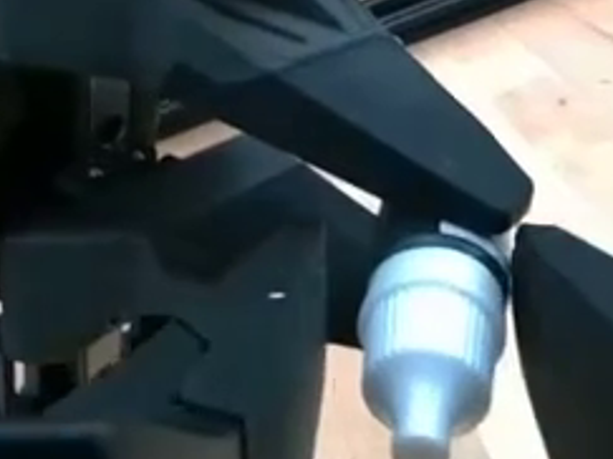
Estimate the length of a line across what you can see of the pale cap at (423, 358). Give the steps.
Real size ≈ 1.6 cm
Opposite edges: (364, 358), (498, 358)
Size in the image = 498 - 364 = 134 px
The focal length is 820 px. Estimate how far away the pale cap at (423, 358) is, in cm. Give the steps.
Distance from the camera = focal length × real size / size in the image = 820 × 1.6 / 134 = 9.8 cm
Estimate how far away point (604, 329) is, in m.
0.077
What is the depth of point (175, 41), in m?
0.117
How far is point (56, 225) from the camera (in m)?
0.138
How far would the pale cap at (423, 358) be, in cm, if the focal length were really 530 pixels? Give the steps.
Distance from the camera = focal length × real size / size in the image = 530 × 1.6 / 134 = 6.3 cm
